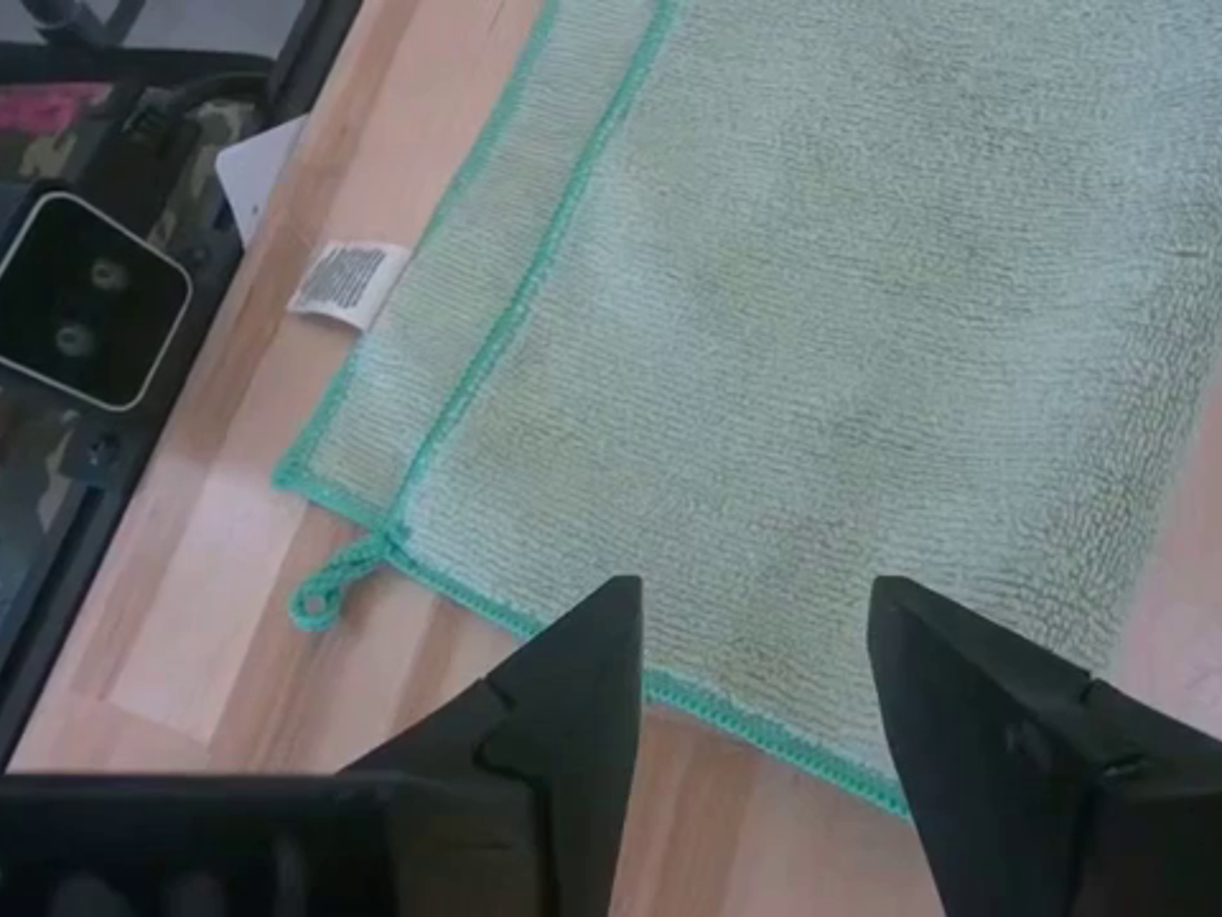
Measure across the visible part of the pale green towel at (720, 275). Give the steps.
Real size ≈ 18.8 cm
Edges: (461, 181), (1182, 443)
Size in the image = √((1182 - 461)² + (443 - 181)²) = 767 px
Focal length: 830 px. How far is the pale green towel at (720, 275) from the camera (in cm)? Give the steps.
Distance = focal length · real size / size in the image = 830 · 18.8 / 767 = 20.3 cm
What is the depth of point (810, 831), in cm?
15.9
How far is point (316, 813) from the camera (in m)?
0.035
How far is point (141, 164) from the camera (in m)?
0.212
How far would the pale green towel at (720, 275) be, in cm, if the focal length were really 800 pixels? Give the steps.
Distance = focal length · real size / size in the image = 800 · 18.8 / 767 = 19.6 cm
